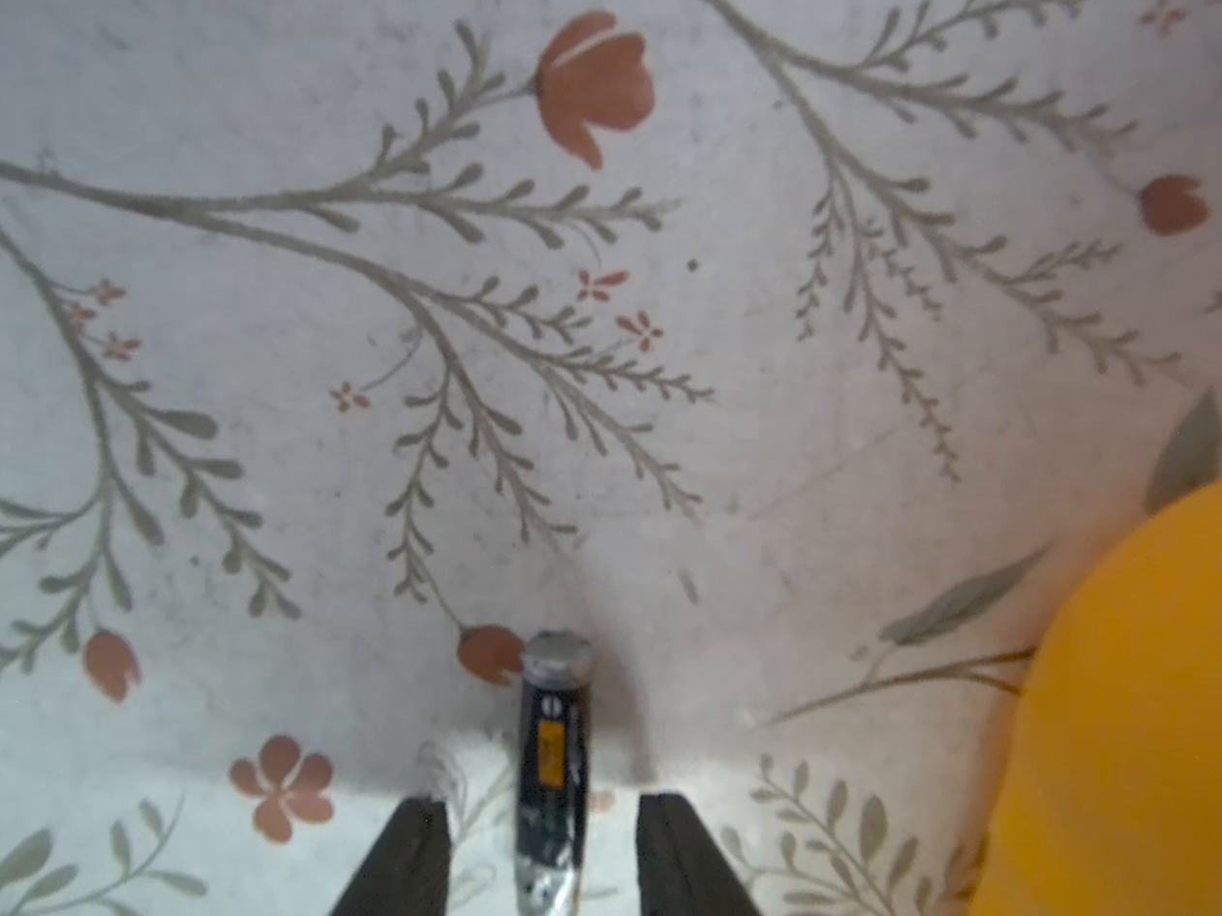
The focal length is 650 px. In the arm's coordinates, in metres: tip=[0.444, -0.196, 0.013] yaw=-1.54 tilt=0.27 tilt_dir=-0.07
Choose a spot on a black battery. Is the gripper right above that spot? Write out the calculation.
Black battery: pixel (553, 744)
Going straight down, the gripper lands at: (561, 822)
Error right in the picture ≈ -0.002 m
Error up in the picture ≈ 0.012 m
Picture right, in the arm's axes = (cos(yaw), sin(yaw)) = (cos(-1.54), sin(-1.54)) = (0.031, -1.000)
Picture up, in the arm's axes = (-sin(yaw), cos(yaw)) = (1.000, 0.031)
Move = error right * picture right + error up * picture up = -0.002 * (0.031, -1.000) + 0.012 * (1.000, 0.031) = (0.012, 0.002) m
Goal = tip + move = (0.444, -0.196) + (0.012, 0.002) = (0.456, -0.194) m
Length of the move = sqrt(0.012^2 + 0.002^2) = 0.012 m
Lined up (within 0.02 m)? 0.012 < 0.02, so yes
